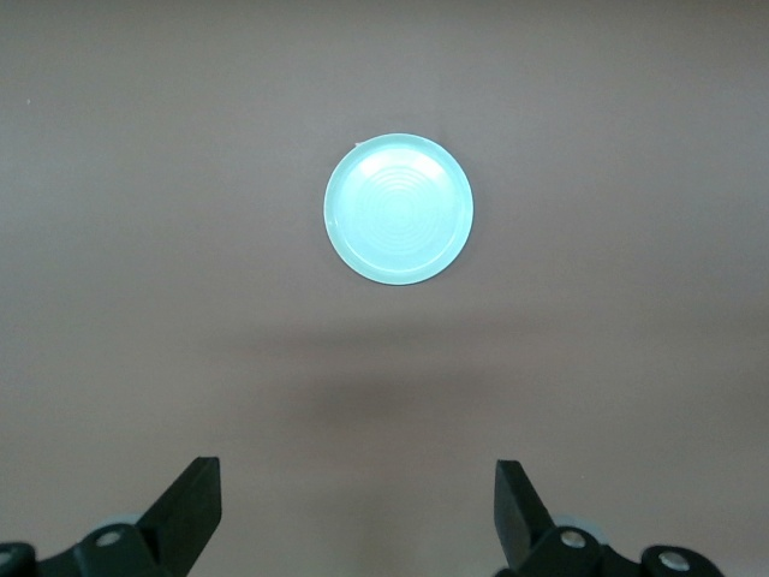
Question: For a two-finger grasp, how wide is the green plate? No need to be exact. Reply in plain English.
Answer: Probably around 7in.

